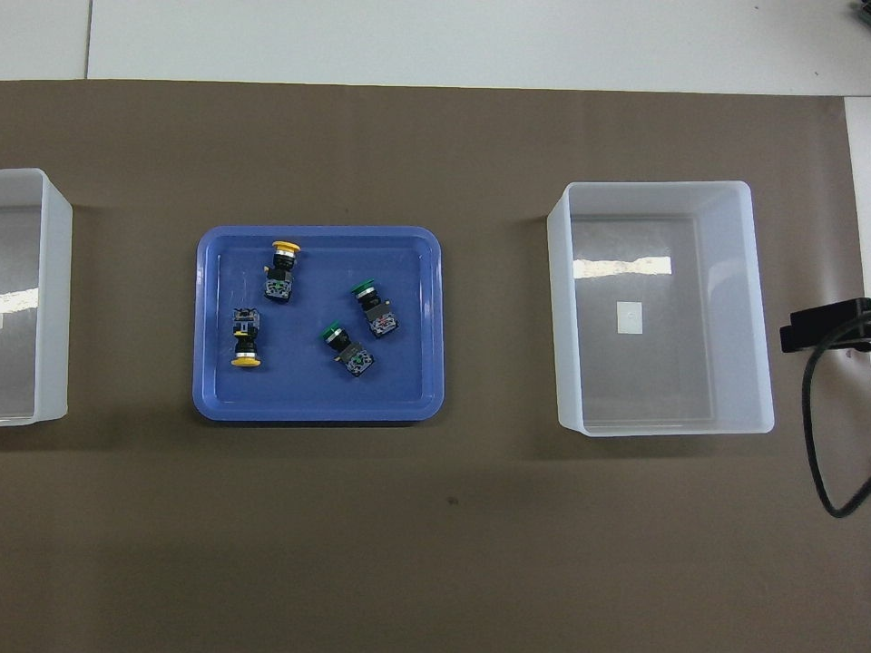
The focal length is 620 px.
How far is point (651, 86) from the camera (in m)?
0.935
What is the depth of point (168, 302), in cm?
88.4
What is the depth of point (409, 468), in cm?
85.6
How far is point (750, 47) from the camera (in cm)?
94.6
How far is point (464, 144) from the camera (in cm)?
92.3
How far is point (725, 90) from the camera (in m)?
0.931
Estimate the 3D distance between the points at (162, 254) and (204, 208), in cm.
9.0
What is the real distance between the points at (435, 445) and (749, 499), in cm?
43.6
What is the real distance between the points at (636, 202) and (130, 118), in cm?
75.0
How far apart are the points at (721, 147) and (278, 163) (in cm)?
66.0
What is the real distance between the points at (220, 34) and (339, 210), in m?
0.330
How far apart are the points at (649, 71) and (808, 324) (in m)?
0.635
